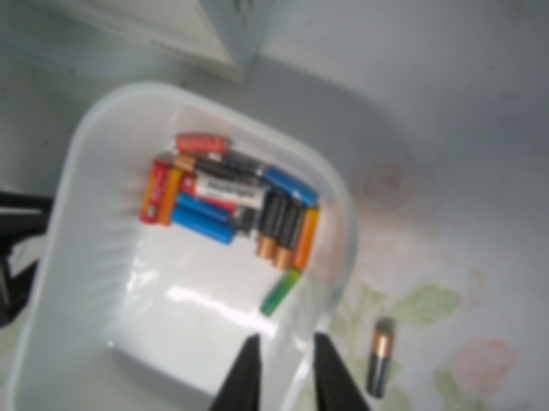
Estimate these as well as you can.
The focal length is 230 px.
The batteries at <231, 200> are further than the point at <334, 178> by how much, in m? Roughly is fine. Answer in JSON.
{"result_m": 0.05}

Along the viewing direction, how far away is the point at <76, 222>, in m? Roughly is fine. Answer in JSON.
{"result_m": 0.14}

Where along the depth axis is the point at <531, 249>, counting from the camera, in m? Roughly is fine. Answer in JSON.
{"result_m": 0.16}

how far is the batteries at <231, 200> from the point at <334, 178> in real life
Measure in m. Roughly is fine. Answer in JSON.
{"result_m": 0.08}

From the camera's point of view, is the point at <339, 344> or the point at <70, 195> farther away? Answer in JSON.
{"result": "point at <339, 344>"}

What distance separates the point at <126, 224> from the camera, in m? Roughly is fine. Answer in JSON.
{"result_m": 0.18}

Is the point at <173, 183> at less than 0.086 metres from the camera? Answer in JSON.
{"result": false}

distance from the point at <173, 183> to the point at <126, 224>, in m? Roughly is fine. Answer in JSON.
{"result_m": 0.05}

